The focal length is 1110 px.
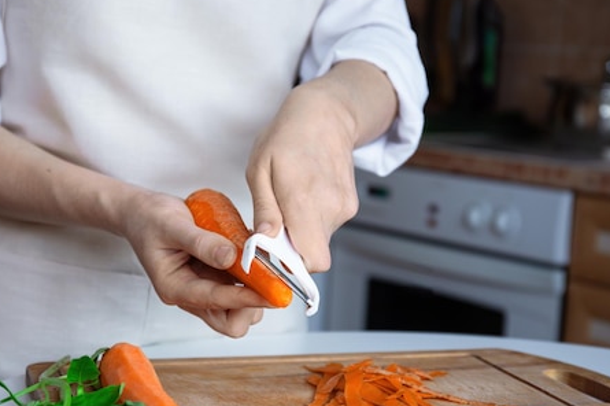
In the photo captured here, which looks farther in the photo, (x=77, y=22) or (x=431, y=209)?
(x=431, y=209)

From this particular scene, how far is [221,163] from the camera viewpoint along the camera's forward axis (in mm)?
1163

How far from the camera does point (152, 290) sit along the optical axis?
3.67ft

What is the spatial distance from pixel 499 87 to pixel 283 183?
223cm

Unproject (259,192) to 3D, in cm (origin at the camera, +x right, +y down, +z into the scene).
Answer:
(-4, -1, 91)

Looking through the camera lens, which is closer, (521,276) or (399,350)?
(399,350)

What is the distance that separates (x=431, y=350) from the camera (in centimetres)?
109

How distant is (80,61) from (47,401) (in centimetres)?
44

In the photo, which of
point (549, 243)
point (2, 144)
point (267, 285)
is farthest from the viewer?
point (549, 243)

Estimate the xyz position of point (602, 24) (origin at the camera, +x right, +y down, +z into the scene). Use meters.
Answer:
(0.74, -0.44, 2.78)

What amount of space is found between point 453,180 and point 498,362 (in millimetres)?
1336

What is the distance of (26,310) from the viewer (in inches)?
43.3

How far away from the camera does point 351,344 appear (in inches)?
44.0

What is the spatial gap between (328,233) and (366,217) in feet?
5.28

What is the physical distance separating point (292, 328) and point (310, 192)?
1.04 ft

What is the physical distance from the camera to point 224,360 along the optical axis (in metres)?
1.00

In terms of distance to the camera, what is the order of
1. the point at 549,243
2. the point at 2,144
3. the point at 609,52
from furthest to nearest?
1. the point at 609,52
2. the point at 549,243
3. the point at 2,144

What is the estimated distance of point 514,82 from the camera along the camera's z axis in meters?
3.01

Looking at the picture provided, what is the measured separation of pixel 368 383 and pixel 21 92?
1.64 ft

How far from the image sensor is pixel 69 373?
0.81 metres

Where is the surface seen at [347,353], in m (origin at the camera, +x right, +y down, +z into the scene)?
(0.04, 0.14, 1.06)

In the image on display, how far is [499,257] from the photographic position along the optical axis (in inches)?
89.3
